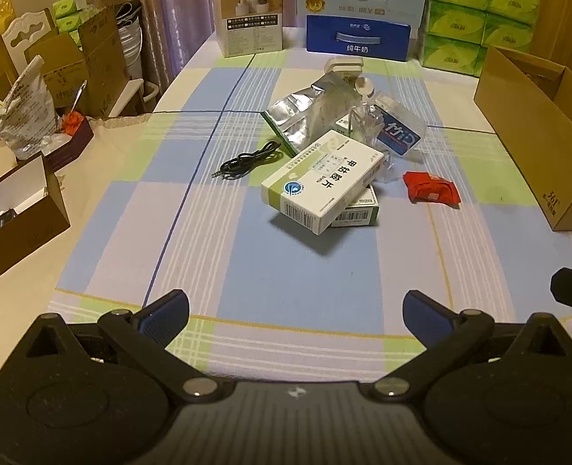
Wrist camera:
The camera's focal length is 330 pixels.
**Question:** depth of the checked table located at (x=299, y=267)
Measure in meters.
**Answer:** Approximately 0.309 m.

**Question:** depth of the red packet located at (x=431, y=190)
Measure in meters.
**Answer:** Approximately 0.349 m.

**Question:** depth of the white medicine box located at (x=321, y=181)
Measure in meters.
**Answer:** Approximately 0.304 m.

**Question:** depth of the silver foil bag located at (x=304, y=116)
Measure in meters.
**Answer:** Approximately 0.408 m.

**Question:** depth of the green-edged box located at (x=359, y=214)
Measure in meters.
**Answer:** Approximately 0.322 m.

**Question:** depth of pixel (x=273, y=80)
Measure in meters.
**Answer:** Approximately 0.547 m.

